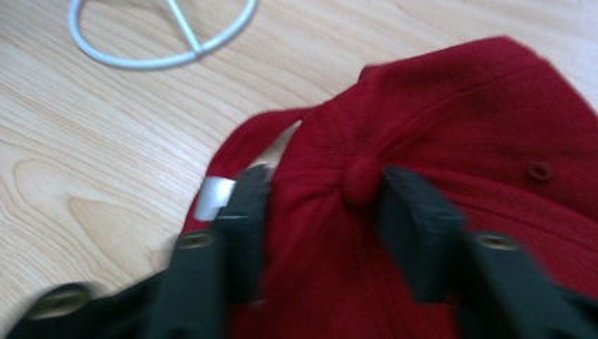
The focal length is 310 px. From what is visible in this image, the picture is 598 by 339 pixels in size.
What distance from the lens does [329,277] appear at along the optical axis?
0.358 feet

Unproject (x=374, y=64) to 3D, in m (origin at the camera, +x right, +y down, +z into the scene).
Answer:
(0.048, -0.067, 0.195)

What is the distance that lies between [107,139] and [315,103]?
0.398ft

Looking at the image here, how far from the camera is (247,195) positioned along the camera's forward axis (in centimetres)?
8.5

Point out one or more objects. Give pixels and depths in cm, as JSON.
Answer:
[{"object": "red cap", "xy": [452, 141], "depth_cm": 12.3}, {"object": "tabletop", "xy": [106, 141], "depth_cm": 17.4}]

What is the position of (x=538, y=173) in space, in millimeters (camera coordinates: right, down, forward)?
(91, 1, 115)

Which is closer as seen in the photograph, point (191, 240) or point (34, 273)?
point (191, 240)

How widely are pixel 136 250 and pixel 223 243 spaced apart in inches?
3.92

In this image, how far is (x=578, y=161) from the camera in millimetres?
109

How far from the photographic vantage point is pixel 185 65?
200 mm

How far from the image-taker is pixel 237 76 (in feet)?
0.64

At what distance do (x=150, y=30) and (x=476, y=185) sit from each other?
22.6cm

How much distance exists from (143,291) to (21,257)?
13.2 cm

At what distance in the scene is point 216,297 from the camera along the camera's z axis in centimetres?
5.1

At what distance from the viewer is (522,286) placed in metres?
0.05

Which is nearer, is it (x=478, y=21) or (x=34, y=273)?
(x=34, y=273)

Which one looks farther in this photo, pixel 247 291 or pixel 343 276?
pixel 343 276

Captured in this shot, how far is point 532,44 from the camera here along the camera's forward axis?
0.20 meters
